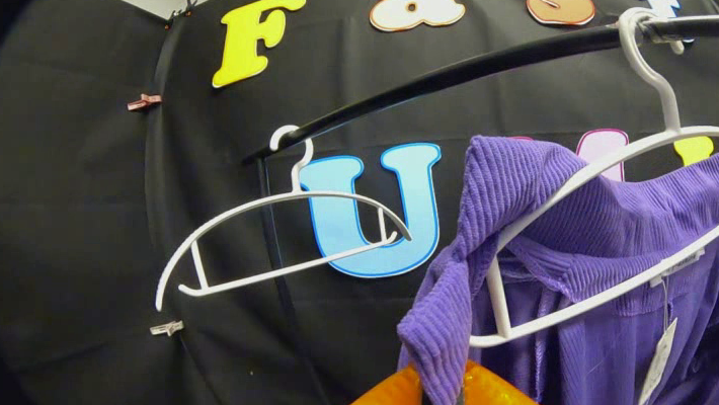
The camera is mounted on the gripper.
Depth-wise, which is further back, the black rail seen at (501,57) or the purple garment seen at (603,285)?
the black rail

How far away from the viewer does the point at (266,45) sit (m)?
0.766 m

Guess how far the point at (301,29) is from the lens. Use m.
0.745 m

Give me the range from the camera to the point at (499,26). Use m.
0.612 m

